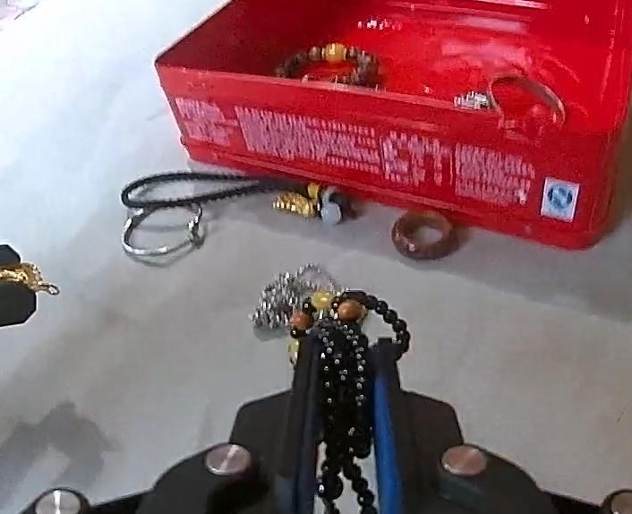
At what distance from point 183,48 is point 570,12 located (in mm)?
278

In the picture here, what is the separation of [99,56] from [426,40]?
303 mm

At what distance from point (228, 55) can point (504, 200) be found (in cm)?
20.5

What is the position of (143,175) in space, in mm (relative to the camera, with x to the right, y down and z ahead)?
(-107, -50, 326)

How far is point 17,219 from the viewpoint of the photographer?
1.063 feet

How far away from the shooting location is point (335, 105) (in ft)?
0.785

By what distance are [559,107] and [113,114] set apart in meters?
0.312

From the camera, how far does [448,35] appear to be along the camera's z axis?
0.378 meters

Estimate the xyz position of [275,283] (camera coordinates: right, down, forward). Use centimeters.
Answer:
(-1.9, 1.2, 25.0)

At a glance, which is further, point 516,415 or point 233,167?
point 233,167

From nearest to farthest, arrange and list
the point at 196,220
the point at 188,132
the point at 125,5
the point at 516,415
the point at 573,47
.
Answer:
the point at 516,415, the point at 196,220, the point at 188,132, the point at 573,47, the point at 125,5

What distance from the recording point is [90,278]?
0.276 m

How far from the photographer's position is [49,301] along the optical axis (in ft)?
0.887

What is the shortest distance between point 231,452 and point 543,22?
0.394 meters

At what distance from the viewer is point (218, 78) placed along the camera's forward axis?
0.263 m

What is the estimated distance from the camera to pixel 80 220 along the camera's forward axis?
310 mm

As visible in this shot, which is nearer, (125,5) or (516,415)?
(516,415)

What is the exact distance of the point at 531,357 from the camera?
0.202 m

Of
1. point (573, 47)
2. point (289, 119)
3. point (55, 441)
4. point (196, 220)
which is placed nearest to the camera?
point (55, 441)

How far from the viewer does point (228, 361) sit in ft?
0.749

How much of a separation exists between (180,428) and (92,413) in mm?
44

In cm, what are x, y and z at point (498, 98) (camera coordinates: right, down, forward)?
(11.2, -9.7, 31.5)

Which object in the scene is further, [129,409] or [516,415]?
[129,409]
